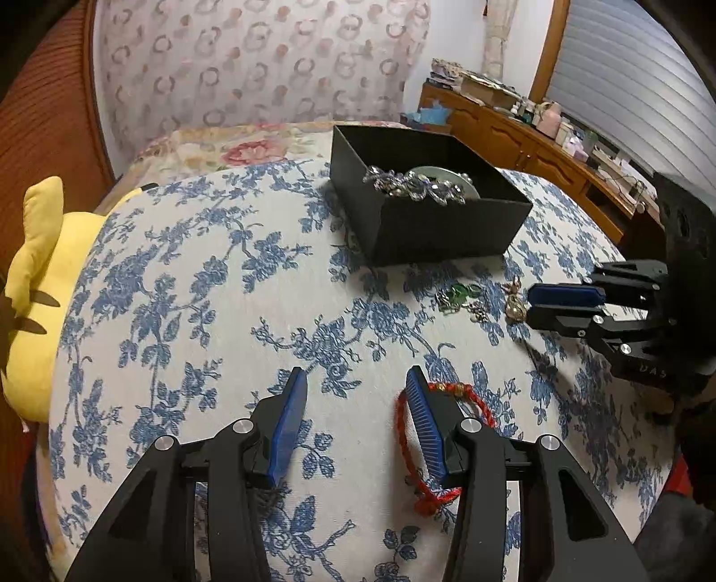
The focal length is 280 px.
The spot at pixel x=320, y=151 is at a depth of 93.9 centimeters.
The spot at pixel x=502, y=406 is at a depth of 13.5 centimeters.
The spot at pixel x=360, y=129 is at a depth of 21.0 centimeters.
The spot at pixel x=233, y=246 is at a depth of 18.1 centimeters.
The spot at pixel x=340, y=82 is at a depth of 150.8 centimeters.
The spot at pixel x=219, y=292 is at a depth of 15.6 centimeters.
